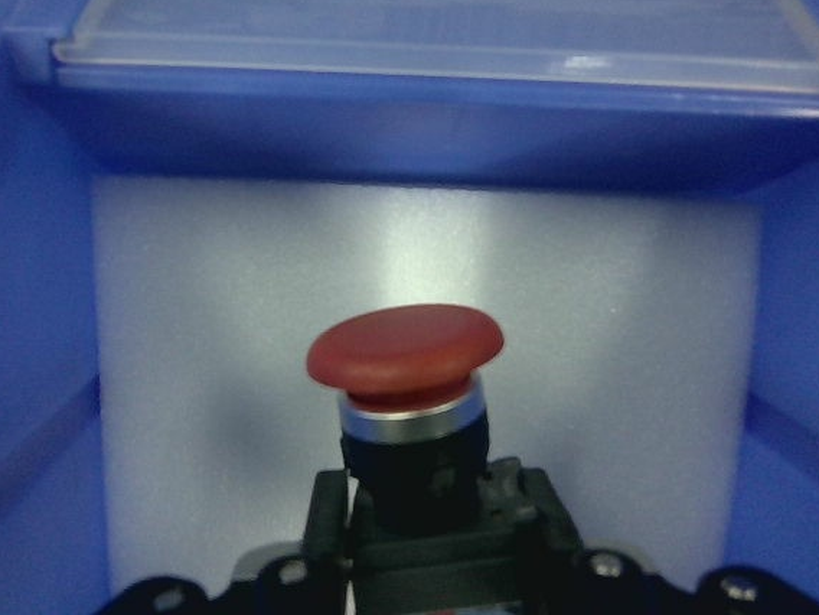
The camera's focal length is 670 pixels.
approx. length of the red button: 4 cm
